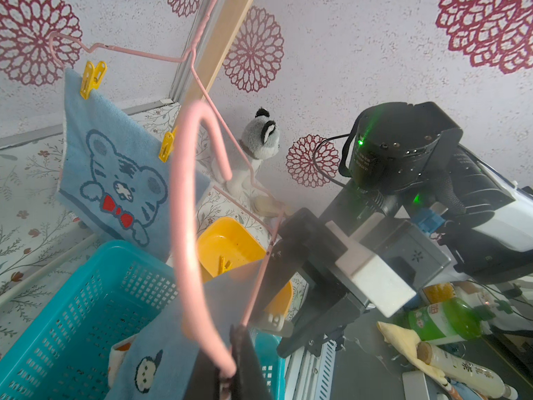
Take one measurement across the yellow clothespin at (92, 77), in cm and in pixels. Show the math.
Actual size ~ 4.5 cm
Opposite edges: (86, 99), (96, 66)
Size in pixels = sqrt((96 - 86)**2 + (99 - 66)**2) = 34 px
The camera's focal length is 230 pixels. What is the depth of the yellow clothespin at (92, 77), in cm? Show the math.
Depth = focal length * actual size / size in pixels = 230 * 4.5 / 34 = 30.4 cm
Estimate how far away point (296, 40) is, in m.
0.648
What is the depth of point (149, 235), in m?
0.423
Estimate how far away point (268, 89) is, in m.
0.742
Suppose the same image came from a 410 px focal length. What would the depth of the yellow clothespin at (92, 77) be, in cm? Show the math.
Depth = focal length * actual size / size in pixels = 410 * 4.5 / 34 = 54.3 cm
